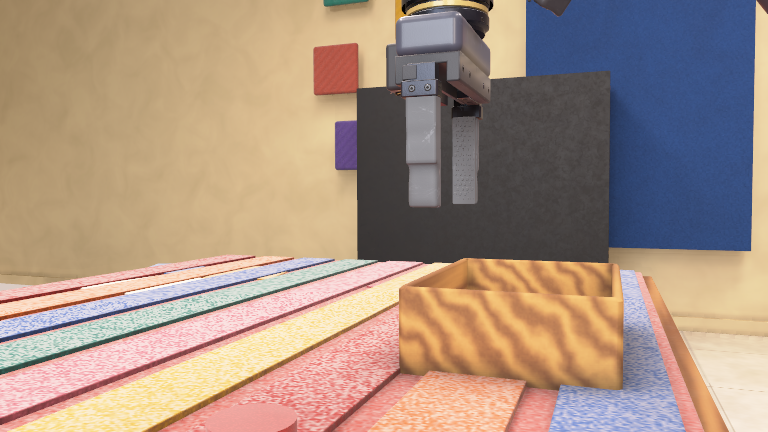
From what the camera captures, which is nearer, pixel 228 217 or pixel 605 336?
pixel 605 336

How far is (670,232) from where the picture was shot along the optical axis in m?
4.201

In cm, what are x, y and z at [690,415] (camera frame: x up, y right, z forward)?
(-21.4, 32.9, 64.2)

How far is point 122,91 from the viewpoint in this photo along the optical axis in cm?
613.9

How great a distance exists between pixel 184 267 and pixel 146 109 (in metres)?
4.667

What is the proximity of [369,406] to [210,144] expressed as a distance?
5447mm

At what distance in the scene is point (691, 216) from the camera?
4150mm

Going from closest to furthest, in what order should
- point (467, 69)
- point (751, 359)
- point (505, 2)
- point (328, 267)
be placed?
point (467, 69)
point (328, 267)
point (751, 359)
point (505, 2)

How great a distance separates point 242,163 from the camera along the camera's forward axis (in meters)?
5.659

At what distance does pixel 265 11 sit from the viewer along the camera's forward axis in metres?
5.514

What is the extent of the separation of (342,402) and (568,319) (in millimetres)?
285

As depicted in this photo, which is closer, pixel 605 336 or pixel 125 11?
pixel 605 336

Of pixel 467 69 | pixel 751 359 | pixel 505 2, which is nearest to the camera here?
pixel 467 69

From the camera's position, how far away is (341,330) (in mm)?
1017

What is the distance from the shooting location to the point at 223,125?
572.0 centimetres

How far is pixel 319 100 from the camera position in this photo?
5.351 meters

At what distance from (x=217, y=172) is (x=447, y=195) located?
266.6 centimetres

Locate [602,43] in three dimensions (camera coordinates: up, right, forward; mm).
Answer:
(1246, 1578, 4314)

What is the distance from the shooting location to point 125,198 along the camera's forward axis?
20.258 ft

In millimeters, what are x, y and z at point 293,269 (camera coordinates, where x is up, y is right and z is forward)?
(-167, -283, 1865)

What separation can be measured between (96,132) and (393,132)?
12.280 feet

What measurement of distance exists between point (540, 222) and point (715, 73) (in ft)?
5.316

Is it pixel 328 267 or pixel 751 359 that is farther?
pixel 751 359
